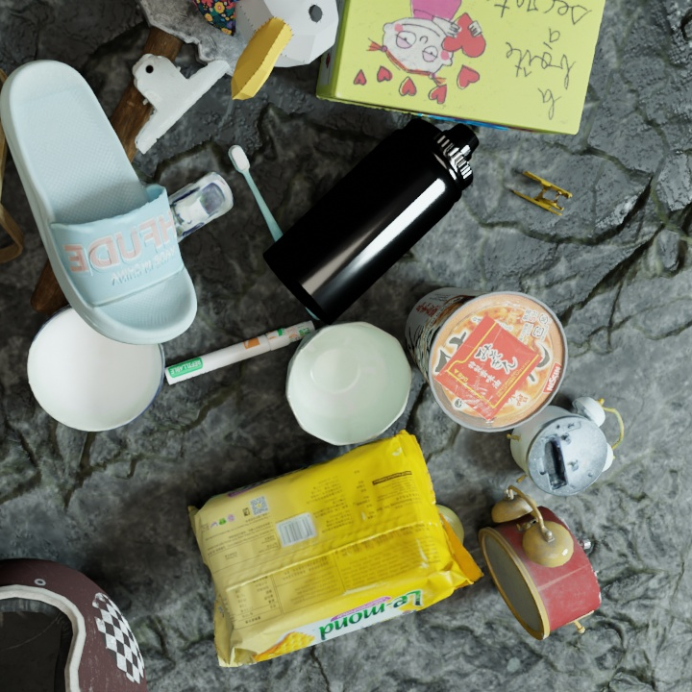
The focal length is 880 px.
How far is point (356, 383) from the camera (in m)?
0.79
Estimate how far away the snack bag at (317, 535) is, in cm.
80.5
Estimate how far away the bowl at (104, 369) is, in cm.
78.7
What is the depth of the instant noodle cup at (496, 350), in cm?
80.2
